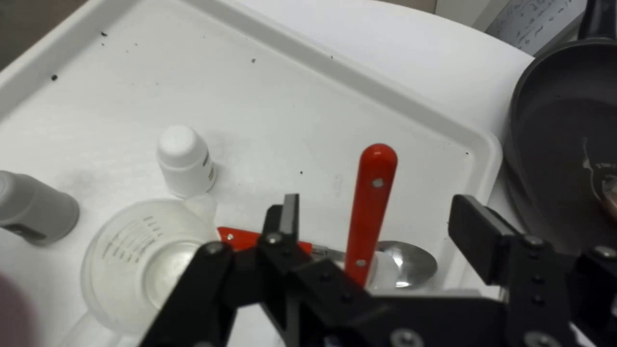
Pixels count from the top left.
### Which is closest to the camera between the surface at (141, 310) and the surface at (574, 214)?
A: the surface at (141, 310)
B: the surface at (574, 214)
A

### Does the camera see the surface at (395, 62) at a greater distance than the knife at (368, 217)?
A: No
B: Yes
B

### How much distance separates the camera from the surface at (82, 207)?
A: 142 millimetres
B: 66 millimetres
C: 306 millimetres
C

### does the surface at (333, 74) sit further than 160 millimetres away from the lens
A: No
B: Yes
B

